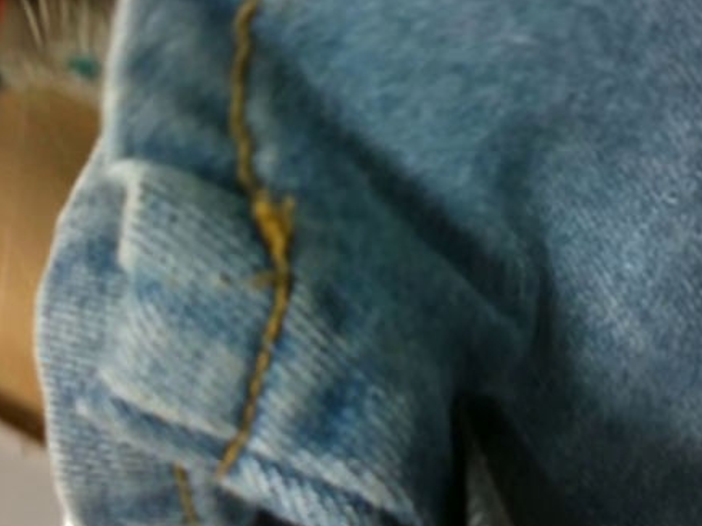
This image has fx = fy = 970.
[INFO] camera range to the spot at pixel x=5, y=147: 1.106 metres
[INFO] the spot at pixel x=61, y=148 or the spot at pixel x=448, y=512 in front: the spot at pixel x=448, y=512
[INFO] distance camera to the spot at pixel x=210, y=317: 0.093 metres
